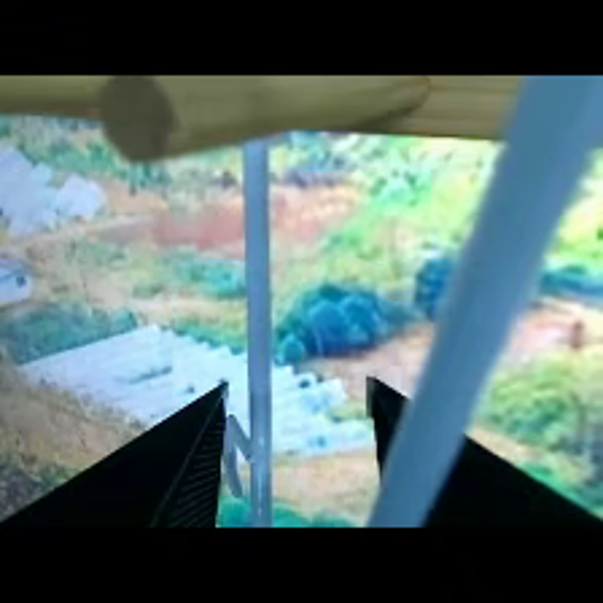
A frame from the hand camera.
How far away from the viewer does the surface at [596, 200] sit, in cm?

Roughly 13.9 cm from the viewpoint.

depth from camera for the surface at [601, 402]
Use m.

0.150 m or so.

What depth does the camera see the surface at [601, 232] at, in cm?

The surface at [601, 232] sits about 14.1 cm away.

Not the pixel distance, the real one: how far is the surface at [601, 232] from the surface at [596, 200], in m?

Around 0.007 m, point to point.

